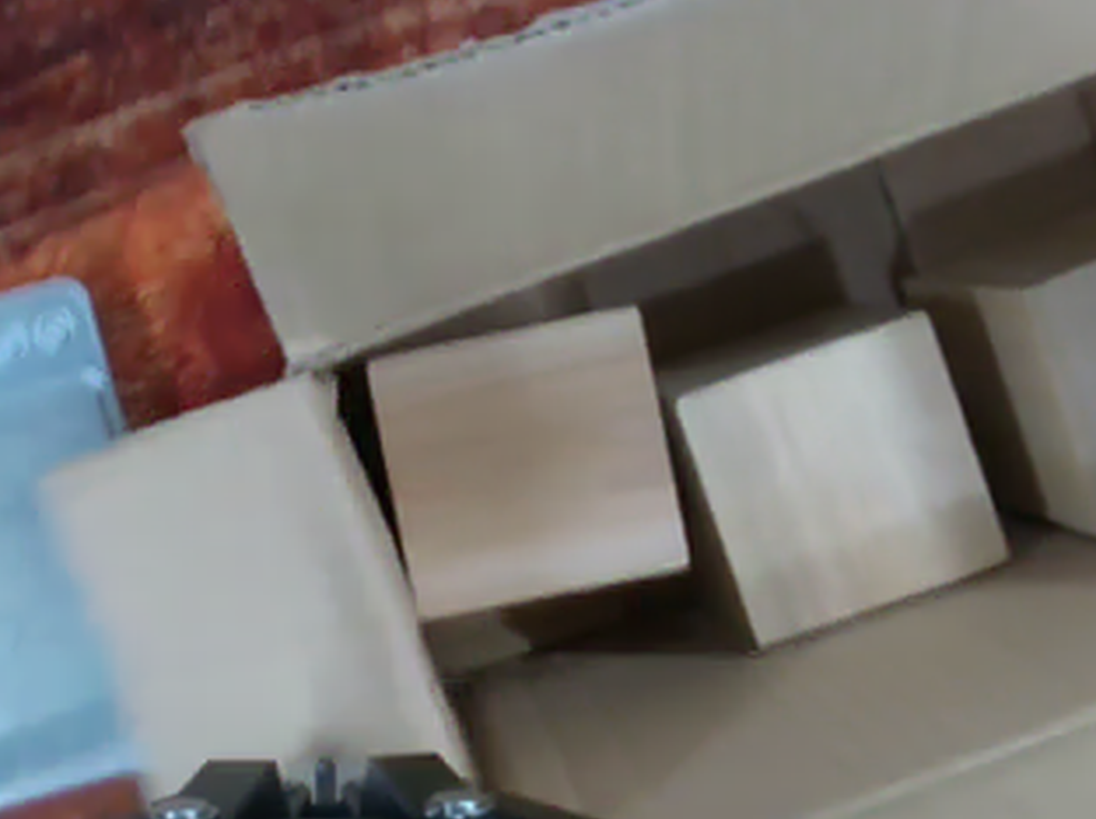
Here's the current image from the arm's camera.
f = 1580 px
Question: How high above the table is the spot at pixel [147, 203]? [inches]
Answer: Approx. 0.0 inches

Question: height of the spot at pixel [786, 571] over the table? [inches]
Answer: Approx. 2.5 inches

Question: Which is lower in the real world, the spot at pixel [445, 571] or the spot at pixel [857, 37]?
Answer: The spot at pixel [445, 571]

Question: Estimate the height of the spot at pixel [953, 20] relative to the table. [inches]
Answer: Approx. 6.6 inches

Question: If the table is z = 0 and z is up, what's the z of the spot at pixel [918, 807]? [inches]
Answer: Approx. 5.6 inches

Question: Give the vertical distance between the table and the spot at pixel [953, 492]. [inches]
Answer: Approx. 2.5 inches

